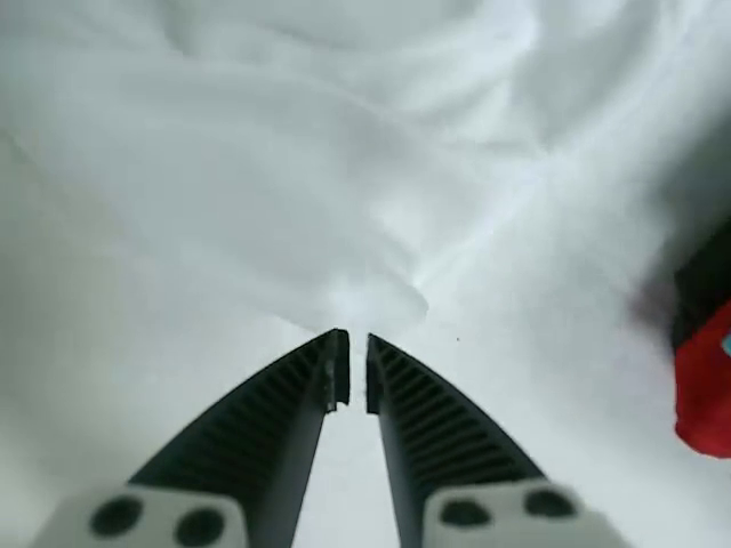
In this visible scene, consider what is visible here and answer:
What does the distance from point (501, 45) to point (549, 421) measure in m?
0.12

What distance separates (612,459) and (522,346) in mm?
60

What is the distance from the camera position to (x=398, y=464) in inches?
3.57

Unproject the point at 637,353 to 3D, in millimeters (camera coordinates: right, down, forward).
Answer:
(85, 26, 167)

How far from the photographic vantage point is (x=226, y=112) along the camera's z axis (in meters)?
0.14

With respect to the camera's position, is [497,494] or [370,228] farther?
[370,228]

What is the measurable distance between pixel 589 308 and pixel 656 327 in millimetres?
22

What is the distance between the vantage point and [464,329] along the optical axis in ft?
0.55

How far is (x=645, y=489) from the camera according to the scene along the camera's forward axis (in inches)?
7.51

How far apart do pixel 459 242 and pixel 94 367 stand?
130 millimetres

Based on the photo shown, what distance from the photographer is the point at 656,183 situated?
5.70 inches

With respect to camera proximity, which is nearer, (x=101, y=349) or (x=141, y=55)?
(x=141, y=55)

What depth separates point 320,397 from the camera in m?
0.12

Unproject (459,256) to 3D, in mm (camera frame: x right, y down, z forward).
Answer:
(26, -6, 156)

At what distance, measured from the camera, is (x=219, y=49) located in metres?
0.14

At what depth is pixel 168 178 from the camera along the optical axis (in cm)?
14.9

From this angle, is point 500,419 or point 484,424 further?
point 500,419
